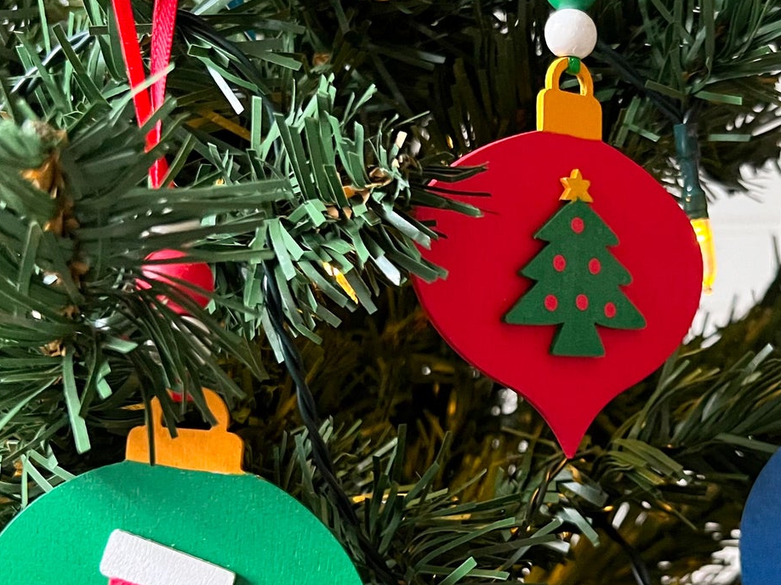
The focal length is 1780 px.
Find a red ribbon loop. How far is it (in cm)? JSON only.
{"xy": [124, 8], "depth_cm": 35.2}
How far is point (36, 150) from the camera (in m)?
0.28
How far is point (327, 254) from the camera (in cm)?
34.3
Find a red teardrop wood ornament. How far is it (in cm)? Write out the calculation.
Position in the image: (562, 264)
Endpoints: (555, 61), (573, 452)
Apparent span = √((573 - 555)² + (452 - 61)²) = 391 px
True span ≈ 8.9 cm
Distance = focal length · true span / apparent span = 1780 · 8.9 / 391 = 40.5 cm
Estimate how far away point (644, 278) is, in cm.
41.7
